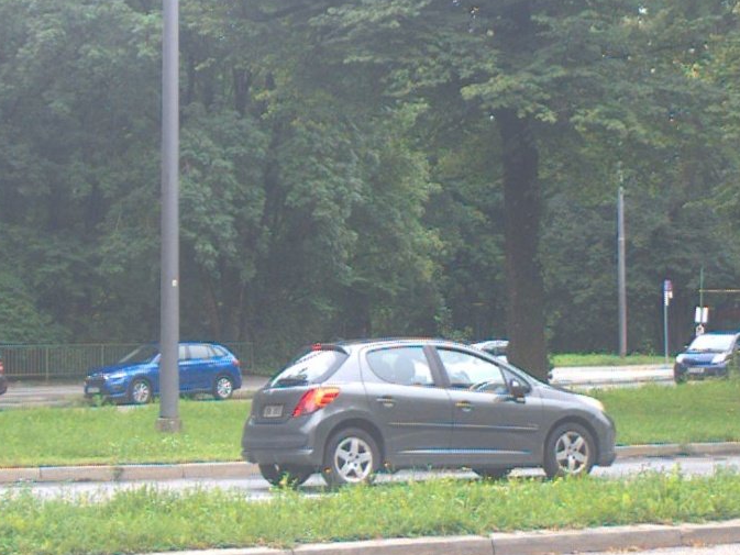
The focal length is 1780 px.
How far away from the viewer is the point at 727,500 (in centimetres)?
1274

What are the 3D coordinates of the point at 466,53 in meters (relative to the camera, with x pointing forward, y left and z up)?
(27.03, -1.46, 3.23)

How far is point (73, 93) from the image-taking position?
57.5 m

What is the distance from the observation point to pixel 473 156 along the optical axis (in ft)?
101

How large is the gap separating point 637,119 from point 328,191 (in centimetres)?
2187

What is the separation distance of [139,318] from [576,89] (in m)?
26.7

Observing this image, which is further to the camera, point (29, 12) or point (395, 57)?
point (29, 12)

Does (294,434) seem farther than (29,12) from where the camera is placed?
No

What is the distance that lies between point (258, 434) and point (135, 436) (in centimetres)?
493

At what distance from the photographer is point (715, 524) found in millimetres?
12301

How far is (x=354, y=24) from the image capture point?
27.2m

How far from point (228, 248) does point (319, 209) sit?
290 centimetres

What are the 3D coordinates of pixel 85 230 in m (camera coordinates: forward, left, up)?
(56.50, 9.13, 1.44)

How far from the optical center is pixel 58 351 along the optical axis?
173 feet

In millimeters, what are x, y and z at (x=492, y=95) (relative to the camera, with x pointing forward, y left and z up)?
(26334, -1793, 2565)

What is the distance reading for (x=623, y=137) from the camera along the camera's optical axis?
3034 cm

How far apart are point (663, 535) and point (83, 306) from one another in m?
49.2

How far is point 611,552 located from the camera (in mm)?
11837

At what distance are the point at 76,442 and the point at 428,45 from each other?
9333 mm

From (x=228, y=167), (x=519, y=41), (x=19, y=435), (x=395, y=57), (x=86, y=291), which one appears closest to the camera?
(x=19, y=435)

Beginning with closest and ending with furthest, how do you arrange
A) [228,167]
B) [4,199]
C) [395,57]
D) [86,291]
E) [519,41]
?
[395,57]
[519,41]
[228,167]
[86,291]
[4,199]

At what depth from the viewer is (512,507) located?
39.6 ft

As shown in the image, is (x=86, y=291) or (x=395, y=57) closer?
(x=395, y=57)
